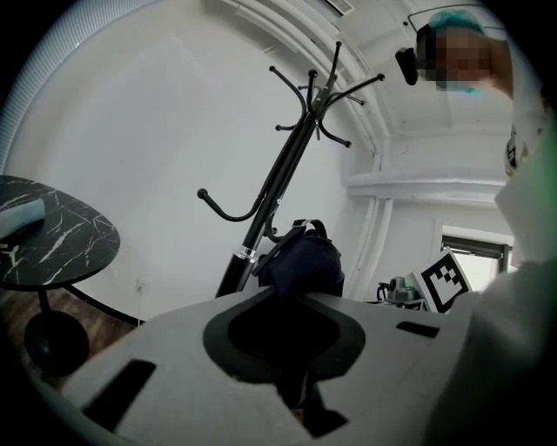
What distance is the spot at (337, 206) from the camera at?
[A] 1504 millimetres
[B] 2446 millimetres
[A] 1504 millimetres
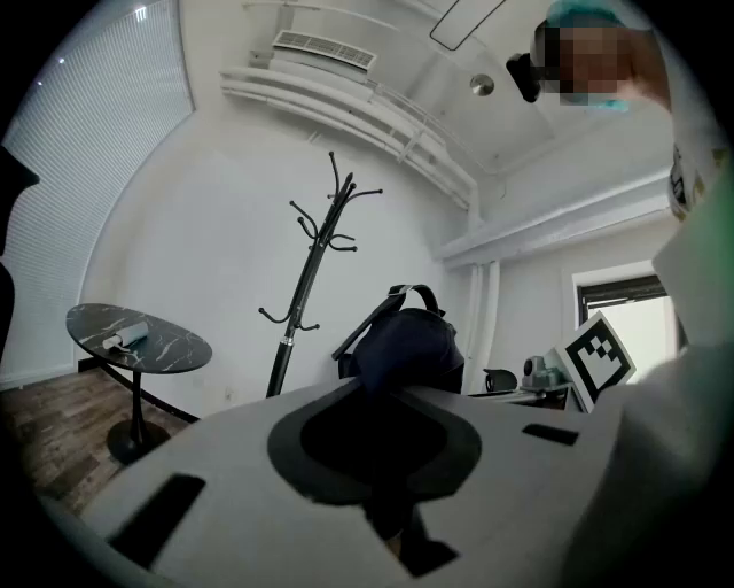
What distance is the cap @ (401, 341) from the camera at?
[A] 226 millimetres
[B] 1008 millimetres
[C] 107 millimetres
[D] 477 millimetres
[C] 107 millimetres
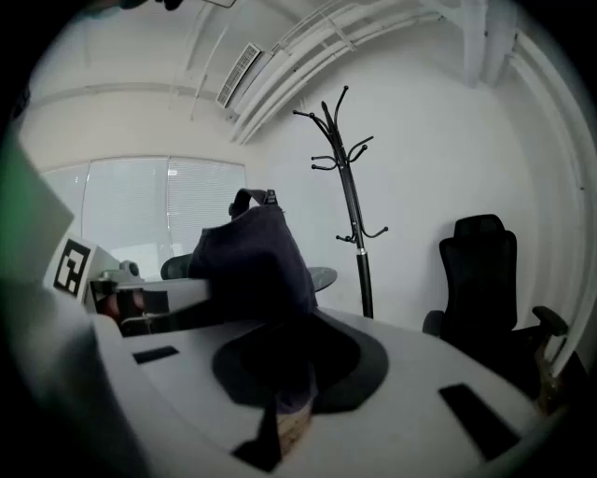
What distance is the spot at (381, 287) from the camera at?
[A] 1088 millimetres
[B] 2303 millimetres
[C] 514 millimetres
[A] 1088 millimetres
